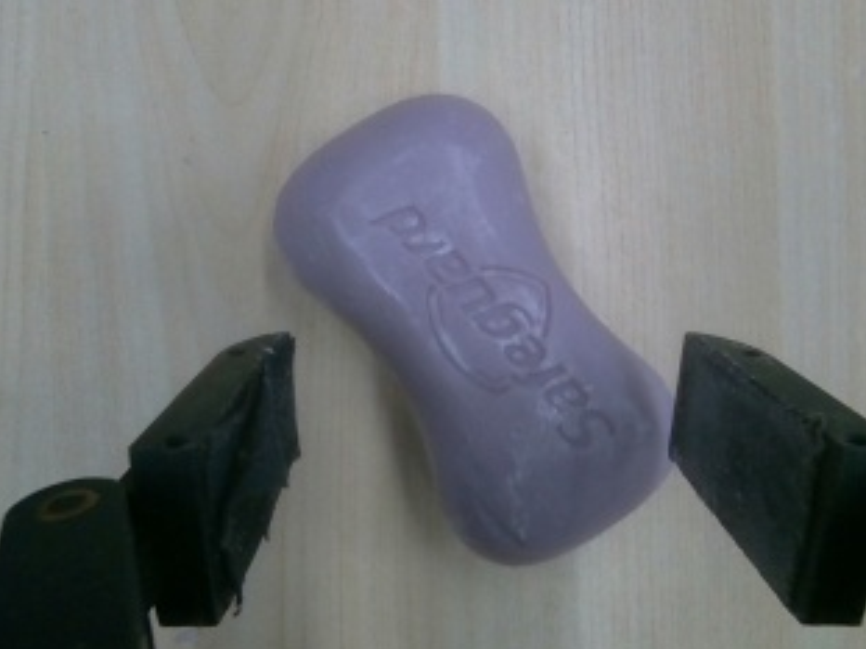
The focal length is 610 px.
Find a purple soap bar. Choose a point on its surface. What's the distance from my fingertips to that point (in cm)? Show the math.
Where the fingertips would meet: pixel (478, 377), depth ≈ 11.2 cm
Purple soap bar: pixel (407, 238), depth ≈ 10.9 cm
Ahead = object depth - fingertip depth = 10.9 - 11.2 = -0.3 cm
Right of the fingertips ≈ -1.3 cm
Down from the fingertips ≈ -2.5 cm
Straight-line distance = √(ahead² + right² + down²) = √((-0.3)² + (-1.3)² + (-2.5)²) = 2.8 cm
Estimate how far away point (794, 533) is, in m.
0.072
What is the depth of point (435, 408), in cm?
11.3
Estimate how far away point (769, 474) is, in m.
0.076
